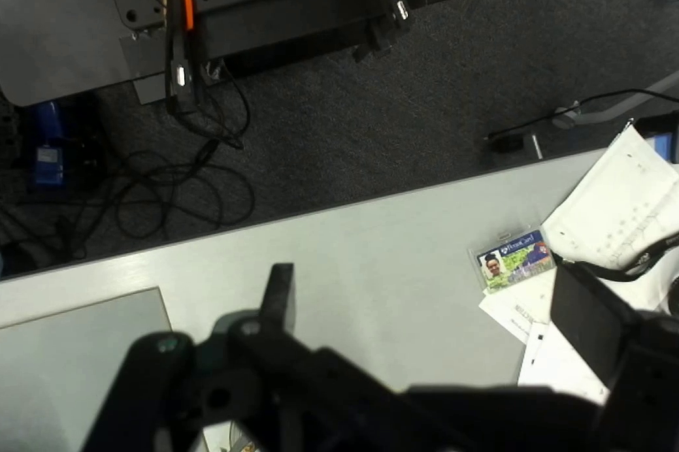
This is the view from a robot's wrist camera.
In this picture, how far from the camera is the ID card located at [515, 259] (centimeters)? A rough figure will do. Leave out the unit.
61
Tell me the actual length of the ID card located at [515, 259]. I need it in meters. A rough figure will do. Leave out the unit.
0.09
